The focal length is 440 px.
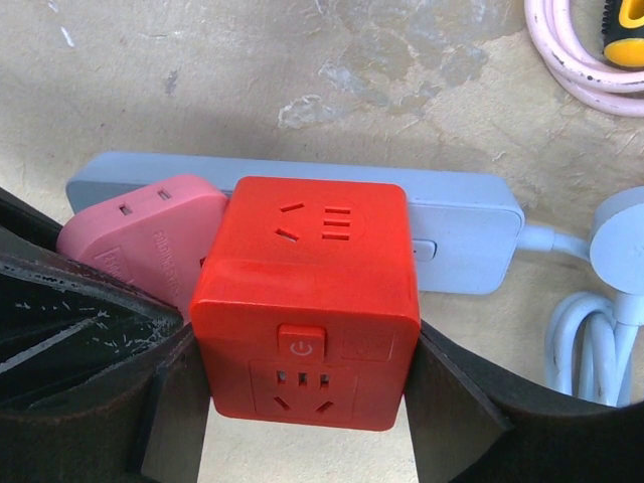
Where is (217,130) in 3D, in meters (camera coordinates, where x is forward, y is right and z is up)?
(0.199, -0.048, 0.051)

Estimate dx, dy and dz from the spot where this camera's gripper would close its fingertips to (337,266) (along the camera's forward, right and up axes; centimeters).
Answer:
(-3.1, 0.9, 2.2)

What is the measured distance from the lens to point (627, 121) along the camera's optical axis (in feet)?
0.608

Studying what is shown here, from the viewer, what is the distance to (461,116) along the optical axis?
19.0 cm

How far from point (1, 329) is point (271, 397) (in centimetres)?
7.3

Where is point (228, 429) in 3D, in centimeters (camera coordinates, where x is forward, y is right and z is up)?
(22.1, -4.8, -9.6)

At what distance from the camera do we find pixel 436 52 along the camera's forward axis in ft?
0.614

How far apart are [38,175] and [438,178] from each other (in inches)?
7.35

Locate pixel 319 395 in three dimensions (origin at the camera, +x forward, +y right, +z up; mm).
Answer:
(127, -1, -45)

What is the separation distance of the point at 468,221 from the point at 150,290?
0.367ft

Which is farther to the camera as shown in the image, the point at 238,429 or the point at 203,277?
the point at 238,429

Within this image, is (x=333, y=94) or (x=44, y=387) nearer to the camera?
(x=44, y=387)

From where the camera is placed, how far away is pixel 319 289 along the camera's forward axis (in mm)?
110

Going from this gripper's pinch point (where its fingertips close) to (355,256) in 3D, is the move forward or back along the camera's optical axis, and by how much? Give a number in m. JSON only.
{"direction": "back", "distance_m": 0.029}

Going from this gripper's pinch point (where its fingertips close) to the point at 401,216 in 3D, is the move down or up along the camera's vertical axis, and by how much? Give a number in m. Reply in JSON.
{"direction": "up", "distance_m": 0.036}

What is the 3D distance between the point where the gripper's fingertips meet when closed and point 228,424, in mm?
107

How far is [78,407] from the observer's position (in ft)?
0.221

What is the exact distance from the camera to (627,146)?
187 mm

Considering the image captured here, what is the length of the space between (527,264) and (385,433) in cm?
10.6

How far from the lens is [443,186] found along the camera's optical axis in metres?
0.160

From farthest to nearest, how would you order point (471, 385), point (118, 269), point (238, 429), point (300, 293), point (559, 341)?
point (238, 429) → point (559, 341) → point (118, 269) → point (300, 293) → point (471, 385)

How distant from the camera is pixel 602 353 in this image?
173 millimetres

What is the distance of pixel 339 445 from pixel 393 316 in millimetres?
141

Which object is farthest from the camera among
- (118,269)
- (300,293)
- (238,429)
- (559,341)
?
(238,429)

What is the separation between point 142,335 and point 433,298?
5.00 inches

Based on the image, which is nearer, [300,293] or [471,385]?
[471,385]

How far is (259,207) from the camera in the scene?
5.36 inches
